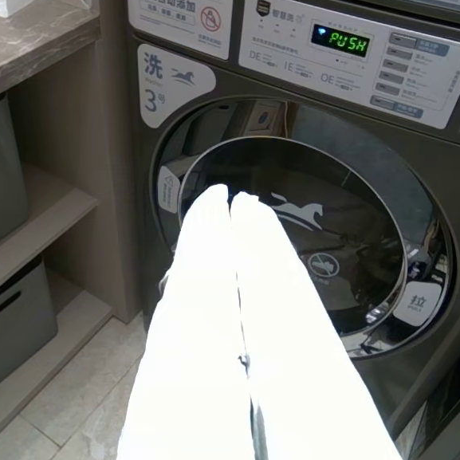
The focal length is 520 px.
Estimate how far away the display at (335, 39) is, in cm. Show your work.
Physical size ≈ 6.7 cm
Edges: (312, 34), (367, 47)
Apparent size = √((367 - 312)² + (47 - 34)²) = 57 px
Depth = focal length × physical size / apparent size = 520 × 6.7 / 57 = 61.1 cm
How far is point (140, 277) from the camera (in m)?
1.284
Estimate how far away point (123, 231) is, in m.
1.206
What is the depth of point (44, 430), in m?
1.249
